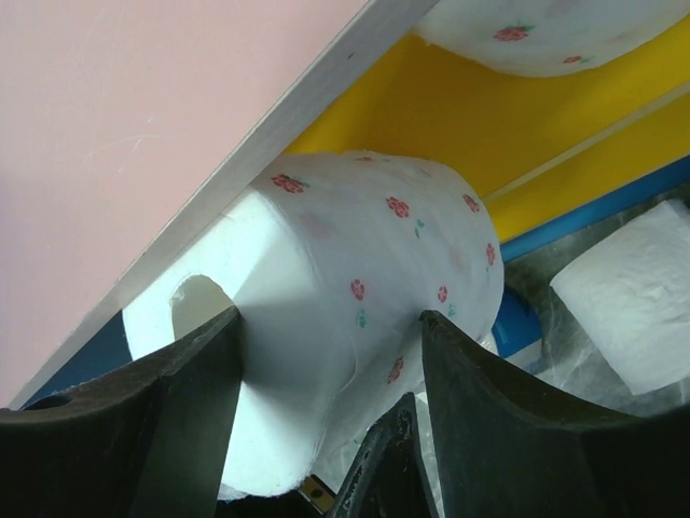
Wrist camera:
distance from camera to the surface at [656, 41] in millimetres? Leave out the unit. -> 153
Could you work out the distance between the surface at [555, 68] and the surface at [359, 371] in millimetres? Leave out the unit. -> 129
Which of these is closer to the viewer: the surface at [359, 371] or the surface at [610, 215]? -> surface at [359, 371]
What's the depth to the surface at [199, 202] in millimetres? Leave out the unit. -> 118
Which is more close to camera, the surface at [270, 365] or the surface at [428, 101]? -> surface at [270, 365]
